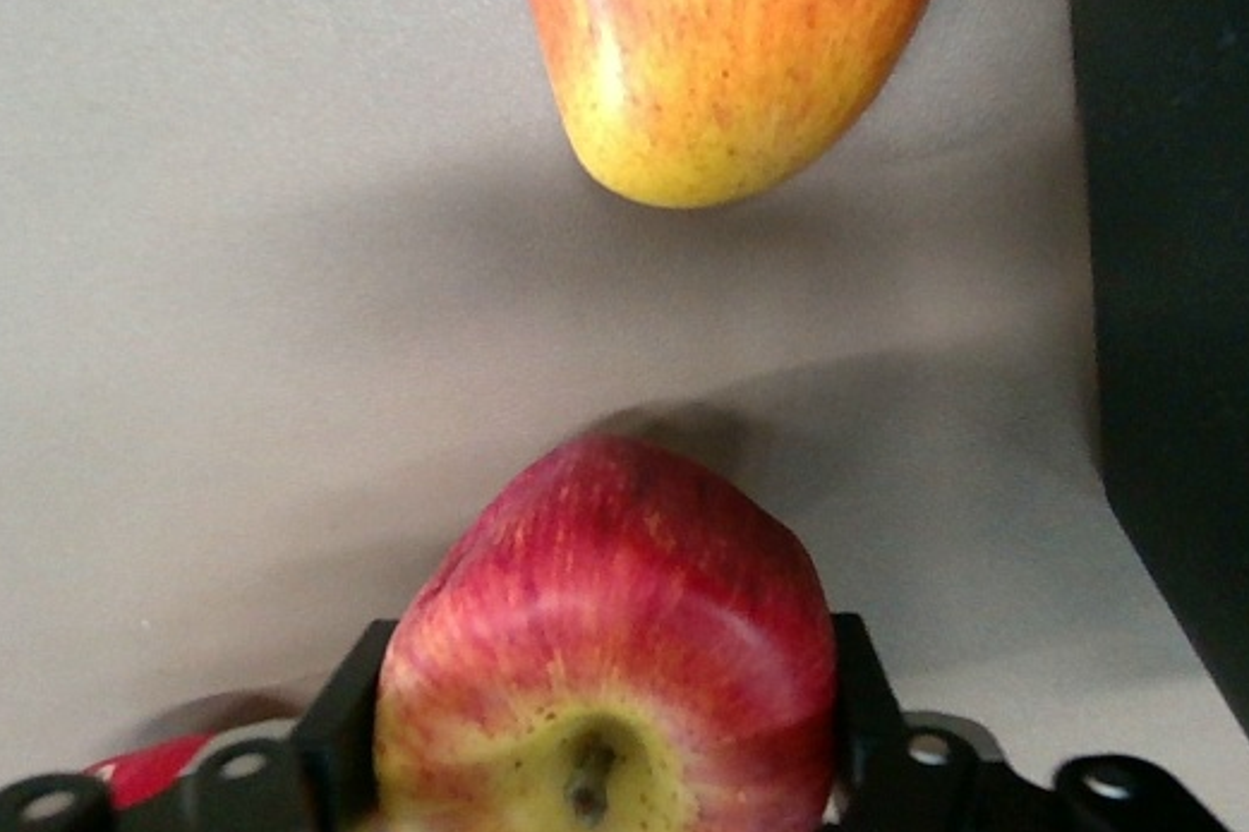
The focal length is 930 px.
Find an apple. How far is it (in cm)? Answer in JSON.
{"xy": [607, 689], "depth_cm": 12.5}
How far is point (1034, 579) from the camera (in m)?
0.19
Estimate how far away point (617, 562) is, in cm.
12.9
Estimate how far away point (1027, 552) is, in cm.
18.8
